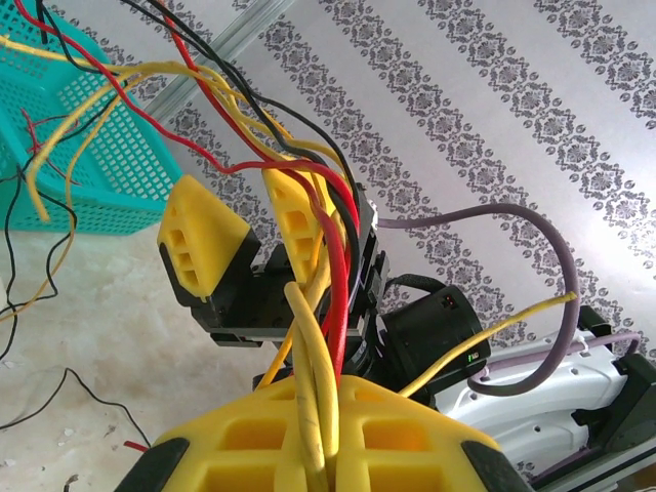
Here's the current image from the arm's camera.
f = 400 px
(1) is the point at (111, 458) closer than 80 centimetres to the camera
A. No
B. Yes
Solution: B
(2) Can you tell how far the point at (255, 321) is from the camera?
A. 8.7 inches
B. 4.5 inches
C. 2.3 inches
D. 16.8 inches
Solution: A
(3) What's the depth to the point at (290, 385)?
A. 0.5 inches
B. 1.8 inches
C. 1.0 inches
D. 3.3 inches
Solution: D
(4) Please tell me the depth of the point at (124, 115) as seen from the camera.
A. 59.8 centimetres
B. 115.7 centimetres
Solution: A
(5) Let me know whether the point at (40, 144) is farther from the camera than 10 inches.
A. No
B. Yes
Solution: B
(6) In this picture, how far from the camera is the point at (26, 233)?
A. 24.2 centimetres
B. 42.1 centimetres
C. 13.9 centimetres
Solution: B
